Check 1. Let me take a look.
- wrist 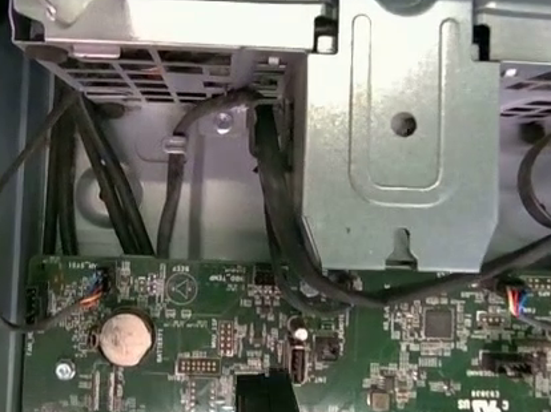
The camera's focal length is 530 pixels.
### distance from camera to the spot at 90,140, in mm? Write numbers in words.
Two hundred seven millimetres.

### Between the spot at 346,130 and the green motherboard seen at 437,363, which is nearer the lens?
The spot at 346,130.

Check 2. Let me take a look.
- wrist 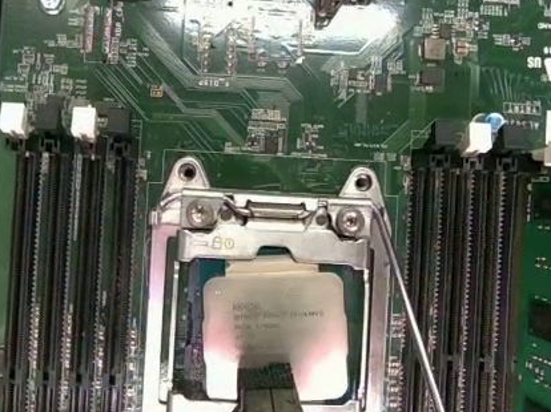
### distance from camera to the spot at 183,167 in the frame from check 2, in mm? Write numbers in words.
One hundred sixty-five millimetres.

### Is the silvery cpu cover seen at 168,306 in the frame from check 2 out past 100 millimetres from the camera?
Yes.

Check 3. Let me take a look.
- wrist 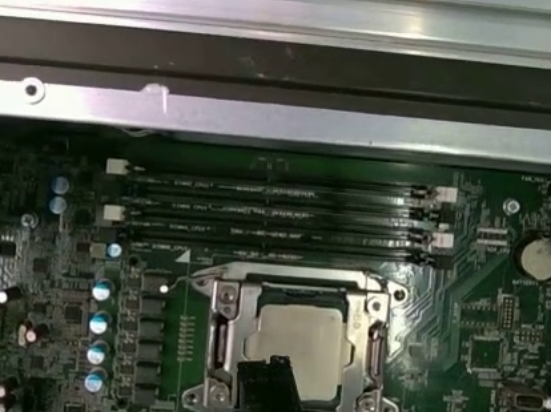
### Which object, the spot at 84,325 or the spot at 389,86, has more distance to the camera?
The spot at 84,325.

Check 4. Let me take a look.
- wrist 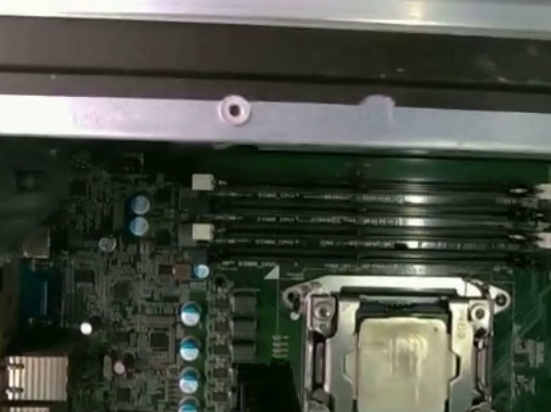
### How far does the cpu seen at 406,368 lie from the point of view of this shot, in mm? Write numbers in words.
Two hundred thirty-five millimetres.

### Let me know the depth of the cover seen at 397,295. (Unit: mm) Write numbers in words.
Two hundred thirty-eight millimetres.

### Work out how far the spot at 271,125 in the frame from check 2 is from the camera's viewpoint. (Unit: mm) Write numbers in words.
One hundred sixty-eight millimetres.

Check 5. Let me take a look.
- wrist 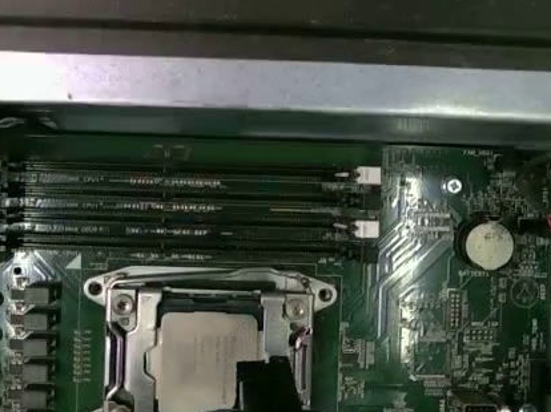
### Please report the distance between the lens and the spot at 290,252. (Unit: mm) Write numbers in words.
Two hundred eighteen millimetres.

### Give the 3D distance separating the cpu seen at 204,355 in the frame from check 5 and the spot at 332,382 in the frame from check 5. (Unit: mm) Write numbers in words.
Fifty-five millimetres.

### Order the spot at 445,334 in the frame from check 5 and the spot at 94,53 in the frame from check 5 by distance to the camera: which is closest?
The spot at 94,53 in the frame from check 5.

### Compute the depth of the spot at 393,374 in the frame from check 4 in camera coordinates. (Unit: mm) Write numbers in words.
Two hundred thirty-four millimetres.

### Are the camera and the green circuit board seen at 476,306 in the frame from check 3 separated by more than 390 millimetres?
No.

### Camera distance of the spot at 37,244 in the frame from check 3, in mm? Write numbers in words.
Two hundred thirty-seven millimetres.

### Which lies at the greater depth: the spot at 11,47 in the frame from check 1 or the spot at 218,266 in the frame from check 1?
The spot at 218,266 in the frame from check 1.

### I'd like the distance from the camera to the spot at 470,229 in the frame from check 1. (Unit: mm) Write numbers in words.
One hundred thirty-two millimetres.

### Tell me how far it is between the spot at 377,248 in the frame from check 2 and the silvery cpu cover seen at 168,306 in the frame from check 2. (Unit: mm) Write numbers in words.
Sixty-seven millimetres.

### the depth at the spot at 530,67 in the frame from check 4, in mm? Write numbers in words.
Eighty-six millimetres.

